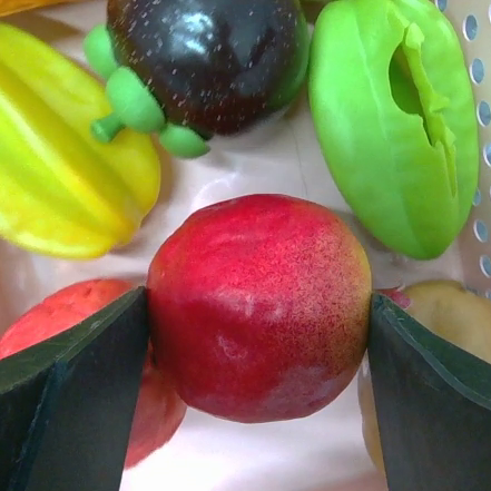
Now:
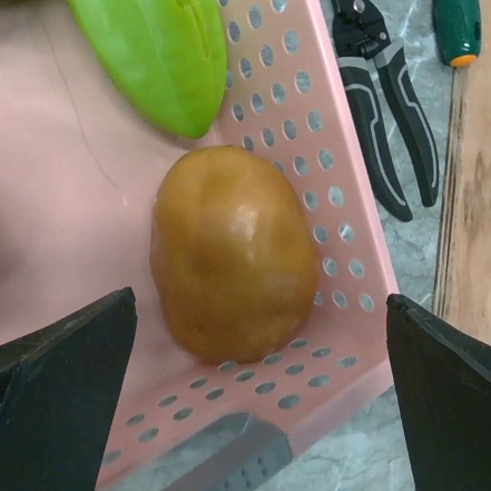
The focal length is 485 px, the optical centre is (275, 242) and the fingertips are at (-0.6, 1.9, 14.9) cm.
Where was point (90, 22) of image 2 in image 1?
[334, 153]
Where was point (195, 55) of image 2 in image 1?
[439, 194]
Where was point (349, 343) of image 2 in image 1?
out of view
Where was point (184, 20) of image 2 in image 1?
[432, 160]
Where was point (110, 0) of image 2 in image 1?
[358, 131]
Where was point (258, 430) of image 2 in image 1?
out of view
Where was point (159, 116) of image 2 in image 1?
[388, 241]
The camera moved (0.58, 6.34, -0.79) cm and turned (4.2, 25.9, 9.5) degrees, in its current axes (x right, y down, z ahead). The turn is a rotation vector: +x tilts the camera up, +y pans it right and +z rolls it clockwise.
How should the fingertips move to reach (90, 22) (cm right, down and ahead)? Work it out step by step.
Match in image 1: (334, 153)
Lens distortion: small
Without the rotation = (334, 153) rotated by (-4.2, -25.9, -9.5) degrees = (96, 196)
Shift in y = 196 - 22 = 174 px
Pixels from centre = 196 - 242 = -46 px
Depth = (focal length × move down - pixels from centre × move ahead) / shift = (485 × 6.34 - (-46) × (-0.79)) / 174 = (3074.9 - 36.34) / 174 = 3038.56 / 174 = 17.5 cm
Right of the camera = (x - centre x) × depth / focal length = (90 - 275) × 17.5 / 485 = -6.7 cm
Down from the camera = (y - centre y) × depth / focal length = (22 - 242) × 17.5 / 485 = -7.9 cm
Offset = (right, down, depth) - fingertips = (-6.7, -7.9, 17.5) - (-0.6, 1.9, 14.9) = (-6.1, -9.8, 2.6) cm
Between the fingers? no
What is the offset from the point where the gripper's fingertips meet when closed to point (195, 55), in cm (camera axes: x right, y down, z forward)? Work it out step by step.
Match in image 1: (439, 194)
Lens distortion: small
Without the rotation = (439, 194) rotated by (-4.2, -25.9, -9.5) degrees = (207, 224)
Shift in y = 224 - 55 = 169 px
Pixels from centre = 224 - 242 = -18 px
Depth = (focal length × move down - pixels from centre × move ahead) / shift = (485 × 6.34 - (-18) × (-0.79)) / 169 = (3074.9 - 14.22) / 169 = 3060.68 / 169 = 18.1 cm
Right of the camera = (x - centre x) × depth / focal length = (195 - 275) × 18.1 / 485 = -3.0 cm
Down from the camera = (y - centre y) × depth / focal length = (55 - 242) × 18.1 / 485 = -7.0 cm
Offset = (right, down, depth) - fingertips = (-3.0, -7.0, 18.1) - (-0.6, 1.9, 14.9) = (-2.4, -8.9, 3.2) cm
Between the fingers? no
